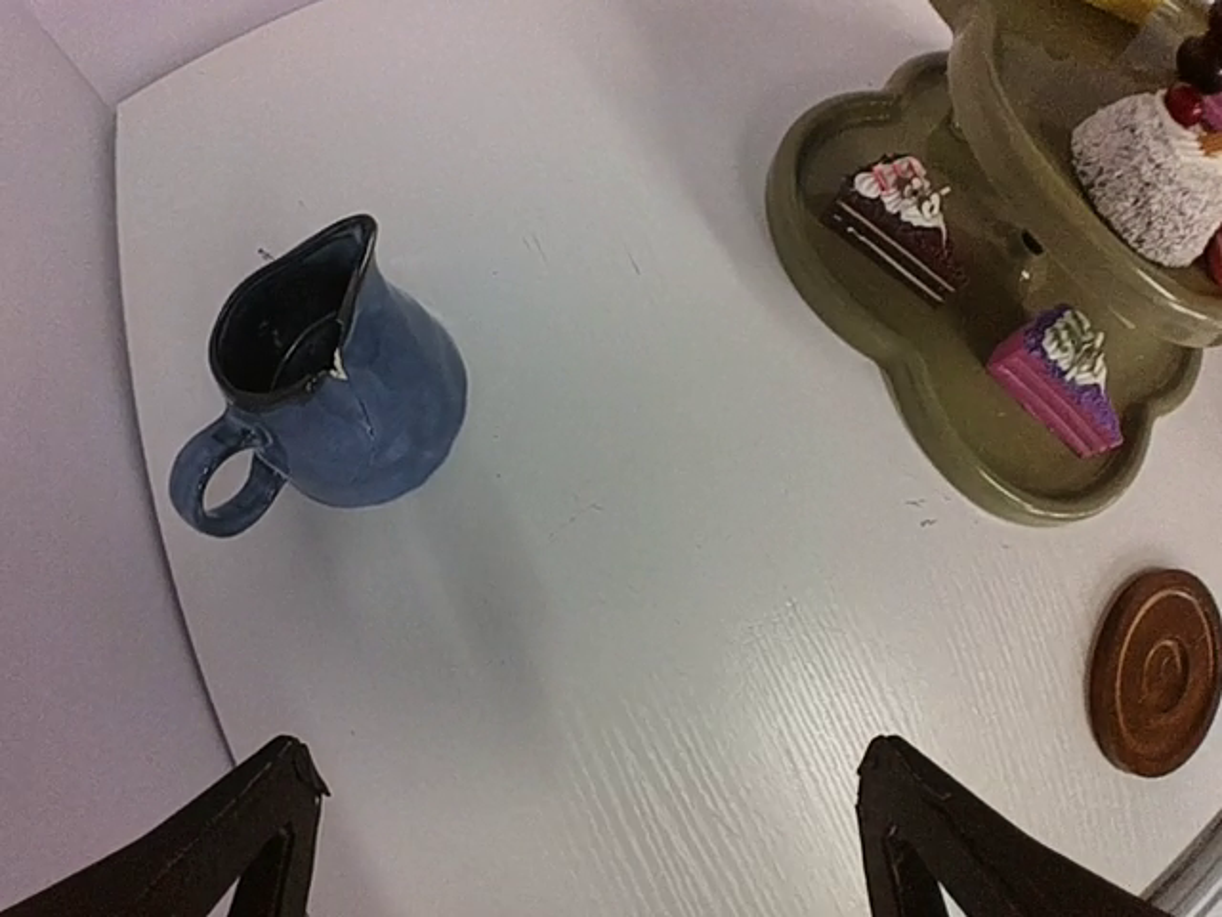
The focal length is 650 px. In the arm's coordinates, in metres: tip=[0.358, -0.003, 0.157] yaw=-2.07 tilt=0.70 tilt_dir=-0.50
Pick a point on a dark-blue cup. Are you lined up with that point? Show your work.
Dark-blue cup: at (340, 381)
Spot straight below the gripper: (592, 681)
Error right in the image ≈ -0.079 m
Error up in the image ≈ 0.096 m
Image right, in the arm's axes = (cos(yaw), sin(yaw)) = (cos(-2.07), sin(-2.07)) = (-0.479, -0.878)
Image up, in the arm's axes = (-sin(yaw), cos(yaw)) = (0.878, -0.479)
Move = error right × image right + error up × image up = -0.079 × (-0.479, -0.878) + 0.096 × (0.878, -0.479) = (0.122, 0.023) m
Goal = tip + move = (0.358, -0.003) + (0.122, 0.023) = (0.480, 0.020) m
Distance to move = √(0.122² + 0.023²) = 0.124 m
Lined up (within 0.02 m)? 0.124 ≥ 0.02, so no
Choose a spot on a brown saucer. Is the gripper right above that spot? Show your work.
Brown saucer: at (1148, 616)
Spot straight below the gripper: (592, 681)
Error right in the image ≈ 0.280 m
Error up in the image ≈ 0.007 m
Image right, in the arm's axes = (cos(yaw), sin(yaw)) = (cos(-2.07), sin(-2.07)) = (-0.479, -0.878)
Image up, in the arm's axes = (-sin(yaw), cos(yaw)) = (0.878, -0.479)
Move = error right × image right + error up × image up = 0.280 × (-0.479, -0.878) + 0.007 × (0.878, -0.479) = (-0.128, -0.249) m
Goal = tip + move = (0.358, -0.003) + (-0.128, -0.249) = (0.230, -0.252) m
Distance to move = √((-0.128)² + (-0.249)²) = 0.280 m
Lined up (within 0.02 m)? 0.280 ≥ 0.02, so no
